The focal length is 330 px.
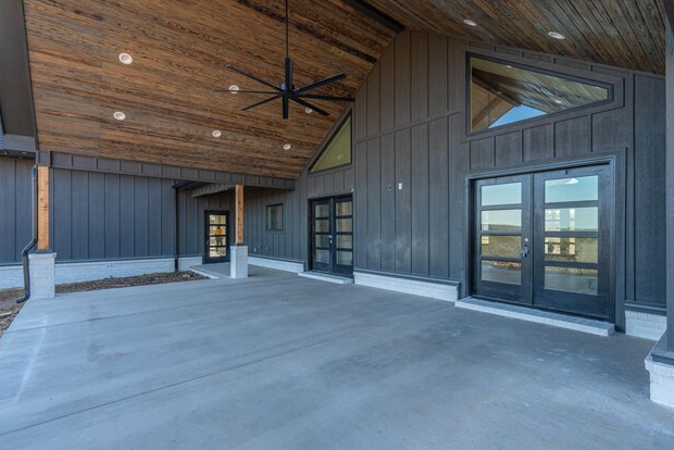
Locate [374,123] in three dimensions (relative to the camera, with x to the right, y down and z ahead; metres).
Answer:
(0.81, -2.20, 7.18)

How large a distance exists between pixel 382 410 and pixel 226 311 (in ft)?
10.9

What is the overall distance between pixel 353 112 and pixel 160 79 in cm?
402

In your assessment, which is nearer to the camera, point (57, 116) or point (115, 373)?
point (115, 373)

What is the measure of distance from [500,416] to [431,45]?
19.6 feet

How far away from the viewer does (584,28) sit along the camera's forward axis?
3.39 metres

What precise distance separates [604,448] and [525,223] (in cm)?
337

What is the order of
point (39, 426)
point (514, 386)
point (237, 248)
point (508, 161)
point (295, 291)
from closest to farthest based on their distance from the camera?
point (39, 426) → point (514, 386) → point (508, 161) → point (295, 291) → point (237, 248)

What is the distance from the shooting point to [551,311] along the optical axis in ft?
14.7

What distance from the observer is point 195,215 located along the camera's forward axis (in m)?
11.4

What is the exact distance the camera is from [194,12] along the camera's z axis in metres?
5.04

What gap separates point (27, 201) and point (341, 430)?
10446mm

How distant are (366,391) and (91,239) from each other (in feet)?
32.7

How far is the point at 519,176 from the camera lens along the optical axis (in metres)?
4.90

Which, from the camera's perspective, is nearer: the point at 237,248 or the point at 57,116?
the point at 57,116

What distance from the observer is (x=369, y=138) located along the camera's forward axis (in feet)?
23.9

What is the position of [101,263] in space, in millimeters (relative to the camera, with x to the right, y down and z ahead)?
(-6788, 1117, 9433)

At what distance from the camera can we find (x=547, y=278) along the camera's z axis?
456 centimetres

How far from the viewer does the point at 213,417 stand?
7.14 ft

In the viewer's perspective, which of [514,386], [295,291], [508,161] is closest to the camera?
[514,386]

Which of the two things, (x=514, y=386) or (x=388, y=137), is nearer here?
(x=514, y=386)

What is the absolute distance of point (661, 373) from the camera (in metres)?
2.36

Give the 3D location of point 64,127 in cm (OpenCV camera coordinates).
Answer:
(-486, -173, 582)
